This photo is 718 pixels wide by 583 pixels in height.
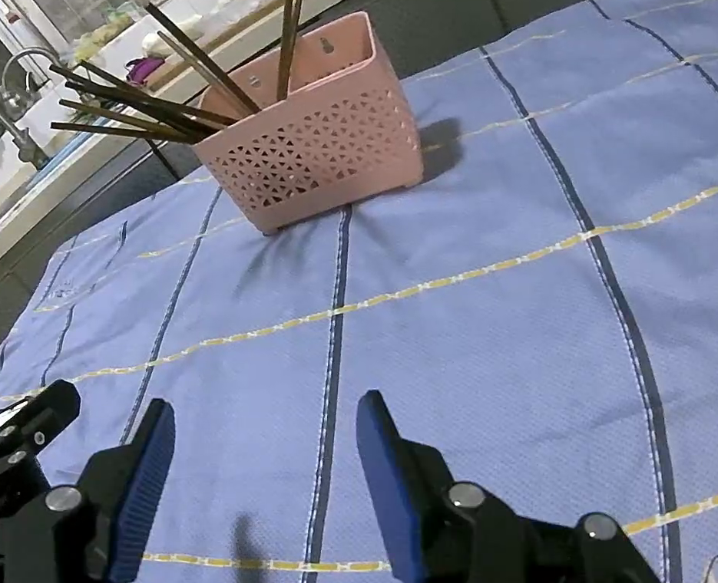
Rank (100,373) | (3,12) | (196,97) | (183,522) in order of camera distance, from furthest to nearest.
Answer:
(3,12)
(196,97)
(100,373)
(183,522)

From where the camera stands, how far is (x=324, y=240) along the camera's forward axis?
0.357 m

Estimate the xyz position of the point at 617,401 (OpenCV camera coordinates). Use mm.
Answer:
(118, 48, 186)

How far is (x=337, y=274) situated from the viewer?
0.325 m

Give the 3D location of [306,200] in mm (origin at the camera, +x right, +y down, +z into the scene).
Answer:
(-41, -73, 371)

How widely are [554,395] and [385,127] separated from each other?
21.4cm

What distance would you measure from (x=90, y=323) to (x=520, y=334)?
0.411 m

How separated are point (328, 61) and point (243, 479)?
0.328m

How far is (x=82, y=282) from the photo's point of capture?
1.678 ft

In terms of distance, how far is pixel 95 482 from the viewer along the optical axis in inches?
2.96

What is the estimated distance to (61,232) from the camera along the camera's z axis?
73.2 centimetres

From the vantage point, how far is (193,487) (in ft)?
0.828

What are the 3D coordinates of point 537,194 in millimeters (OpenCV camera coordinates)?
(118, -61, 287)

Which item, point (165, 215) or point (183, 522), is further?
point (165, 215)

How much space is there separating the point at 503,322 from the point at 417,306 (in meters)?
0.055

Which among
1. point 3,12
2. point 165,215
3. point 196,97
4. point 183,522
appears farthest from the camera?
point 3,12

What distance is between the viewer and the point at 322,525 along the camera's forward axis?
211 millimetres

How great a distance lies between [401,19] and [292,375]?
776 millimetres

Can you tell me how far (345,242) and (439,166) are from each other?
95 mm

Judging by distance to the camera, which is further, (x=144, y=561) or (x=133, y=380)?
(x=133, y=380)

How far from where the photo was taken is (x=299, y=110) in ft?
1.023

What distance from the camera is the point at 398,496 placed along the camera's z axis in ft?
0.276

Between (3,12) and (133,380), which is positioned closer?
(133,380)
